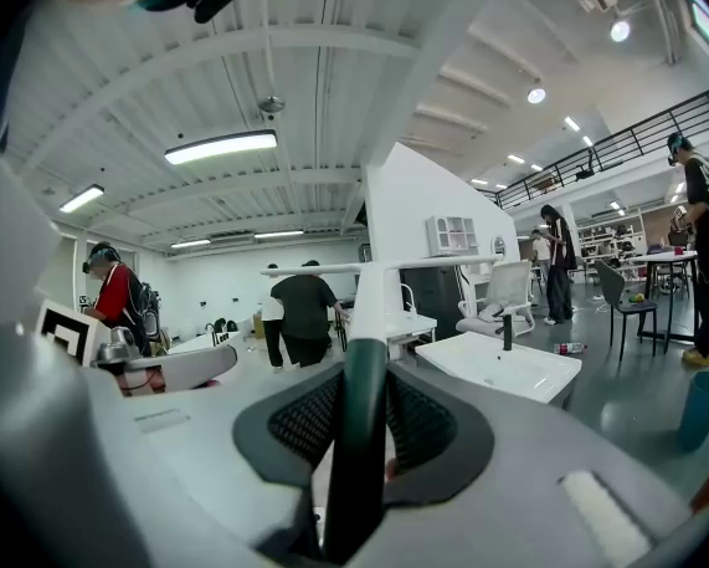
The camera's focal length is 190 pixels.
- what is distance of point (366,105) to the camera
- 1.36 metres.
- Find a dark green handle and give the pixel.
- (355,443)
- point (323,189) or point (200,288) nearer to camera
- Point (323,189).
